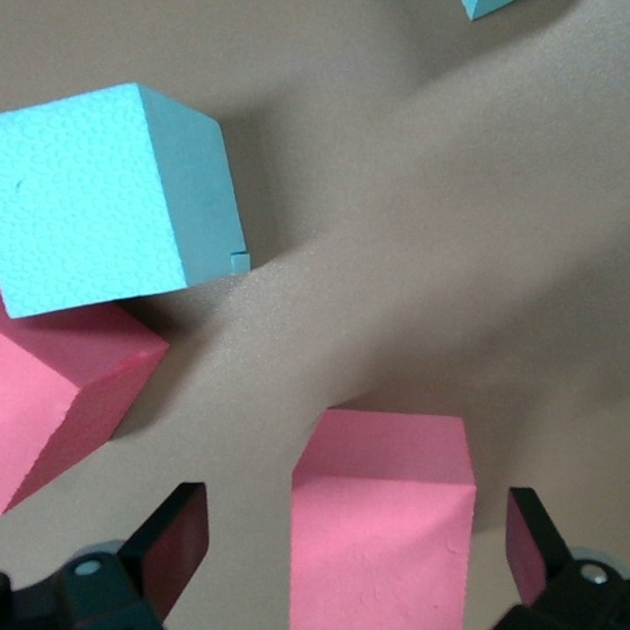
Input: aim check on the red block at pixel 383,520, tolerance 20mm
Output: Yes
